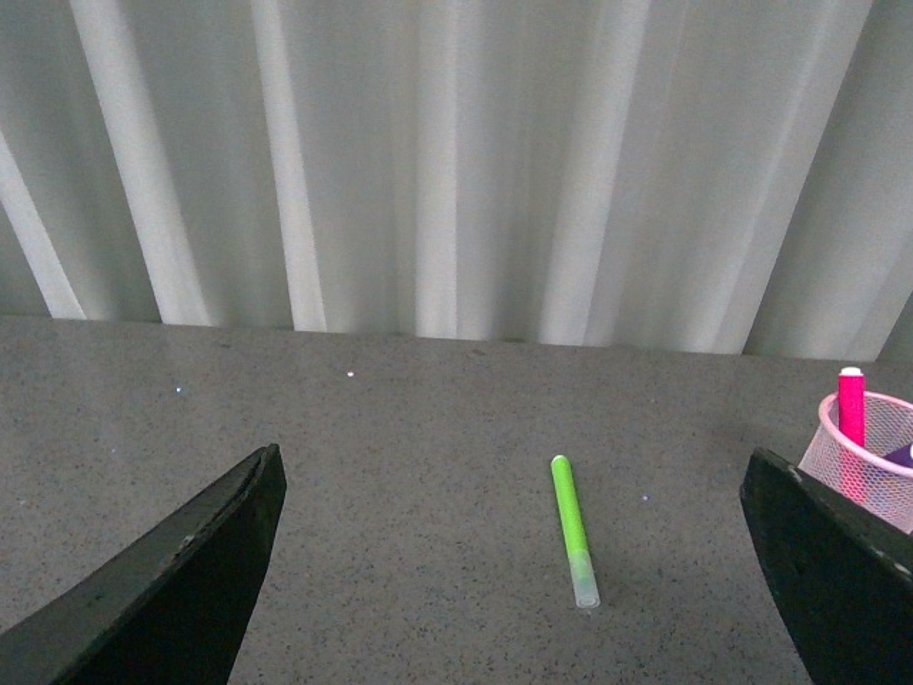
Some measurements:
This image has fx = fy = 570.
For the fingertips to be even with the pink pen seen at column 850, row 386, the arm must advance 0.243 m.
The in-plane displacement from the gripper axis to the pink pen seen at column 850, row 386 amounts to 0.260 m to the right and 0.143 m down.
